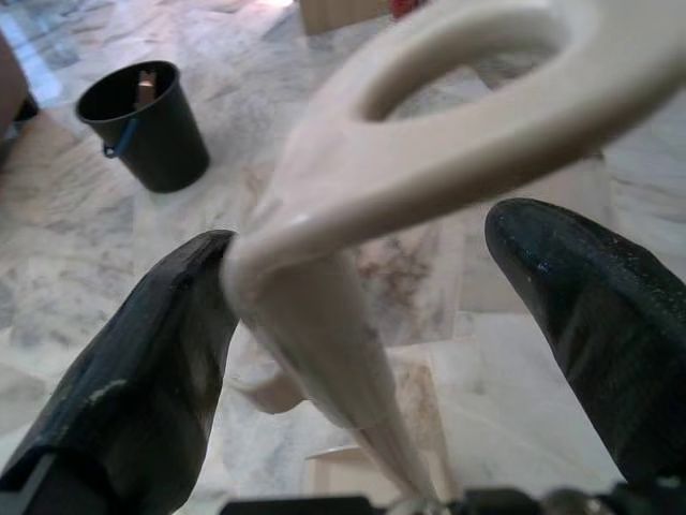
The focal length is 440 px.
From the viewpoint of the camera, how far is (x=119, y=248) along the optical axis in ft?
3.733

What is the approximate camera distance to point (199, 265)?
3.07 inches

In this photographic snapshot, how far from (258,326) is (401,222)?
33mm

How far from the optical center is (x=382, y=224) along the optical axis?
75 mm

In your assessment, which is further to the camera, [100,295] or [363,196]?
[100,295]

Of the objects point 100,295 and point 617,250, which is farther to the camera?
point 100,295

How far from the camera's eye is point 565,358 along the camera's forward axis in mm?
76

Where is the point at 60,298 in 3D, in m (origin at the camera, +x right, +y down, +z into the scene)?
(-0.711, 0.108, 1.063)

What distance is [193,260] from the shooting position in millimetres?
79

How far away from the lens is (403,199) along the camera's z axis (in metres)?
0.072

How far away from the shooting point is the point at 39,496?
6.3 centimetres

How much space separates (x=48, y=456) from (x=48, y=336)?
1146mm

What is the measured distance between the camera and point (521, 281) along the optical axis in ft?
0.291

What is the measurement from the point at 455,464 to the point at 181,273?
29.74 inches

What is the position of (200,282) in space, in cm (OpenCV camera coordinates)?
(-2.6, 0.5, 7.6)

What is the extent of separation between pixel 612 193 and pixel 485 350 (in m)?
0.489

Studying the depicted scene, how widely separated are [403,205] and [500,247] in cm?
3.7

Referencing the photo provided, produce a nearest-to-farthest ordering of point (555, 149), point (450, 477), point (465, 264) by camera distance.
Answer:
point (555, 149) → point (450, 477) → point (465, 264)

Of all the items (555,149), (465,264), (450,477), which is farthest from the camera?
(465,264)

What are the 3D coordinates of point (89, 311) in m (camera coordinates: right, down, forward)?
(-0.613, 0.134, 1.021)

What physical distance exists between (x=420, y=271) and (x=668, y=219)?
52.5 cm

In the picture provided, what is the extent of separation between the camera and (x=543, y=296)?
0.079 metres
